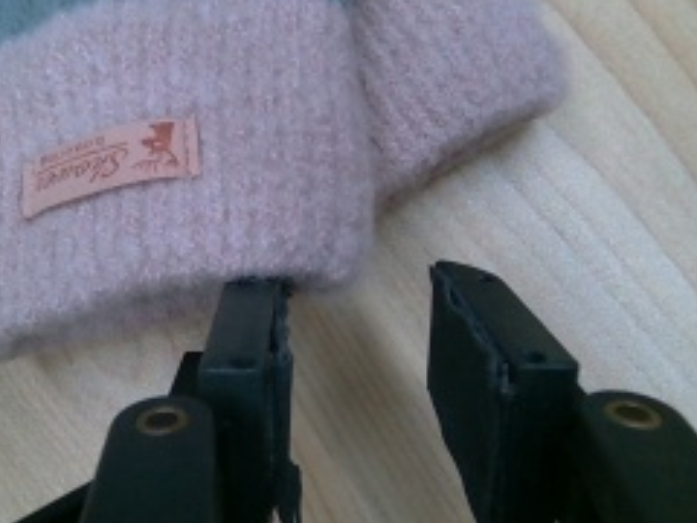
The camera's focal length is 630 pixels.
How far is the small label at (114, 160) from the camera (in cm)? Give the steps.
Real size ≈ 3.1 cm
Opposite edges: (24, 183), (196, 140)
Size in pixels = √((196 - 24)² + (183 - 140)²) = 177 px
Depth = focal length · real size / size in pixels = 630 · 3.1 / 177 = 11.0 cm
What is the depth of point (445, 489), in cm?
12.2
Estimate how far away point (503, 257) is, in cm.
13.0
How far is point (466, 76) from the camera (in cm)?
11.7
